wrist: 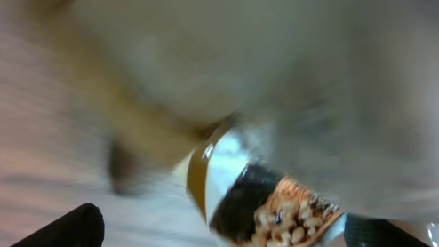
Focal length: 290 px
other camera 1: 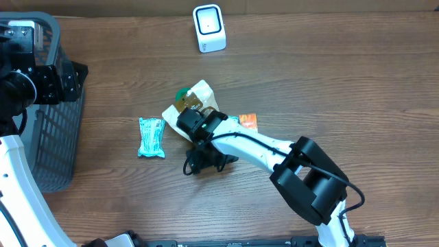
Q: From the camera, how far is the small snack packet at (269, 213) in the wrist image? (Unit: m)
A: 0.099
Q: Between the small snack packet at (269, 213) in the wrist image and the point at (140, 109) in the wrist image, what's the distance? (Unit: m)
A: 0.055
